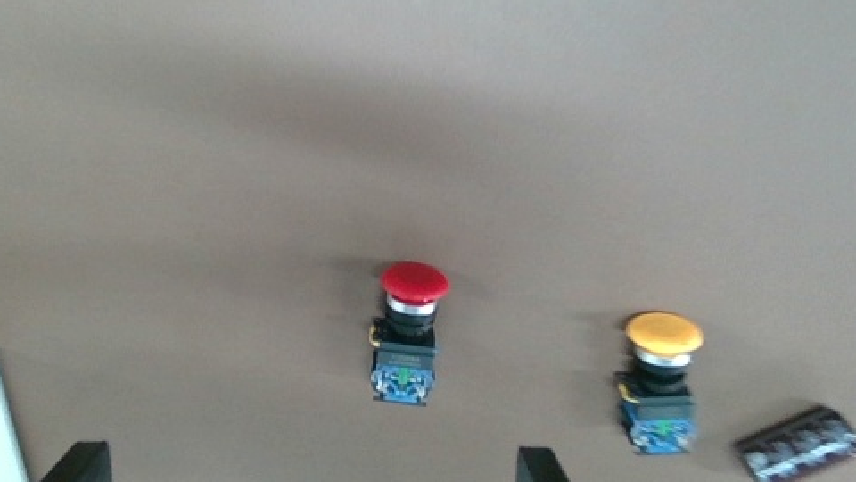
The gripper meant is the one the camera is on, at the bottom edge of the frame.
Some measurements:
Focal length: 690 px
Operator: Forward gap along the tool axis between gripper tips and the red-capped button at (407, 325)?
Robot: 22.8 cm
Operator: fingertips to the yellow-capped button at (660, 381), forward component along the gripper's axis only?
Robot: 22.7 cm
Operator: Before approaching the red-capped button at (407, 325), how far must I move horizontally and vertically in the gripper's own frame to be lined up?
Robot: 3.6 cm right; 3.1 cm down
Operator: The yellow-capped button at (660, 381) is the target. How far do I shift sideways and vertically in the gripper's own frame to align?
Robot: 18.4 cm right; 6.4 cm down
